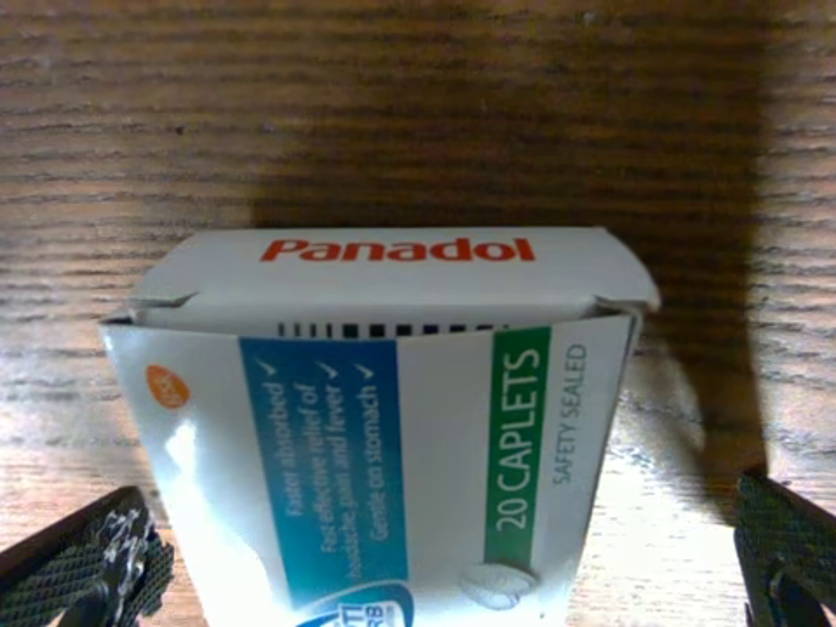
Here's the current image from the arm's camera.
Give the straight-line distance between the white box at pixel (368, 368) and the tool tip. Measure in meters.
0.052
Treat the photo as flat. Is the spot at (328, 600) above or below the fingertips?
below
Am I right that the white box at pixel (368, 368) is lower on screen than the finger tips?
no
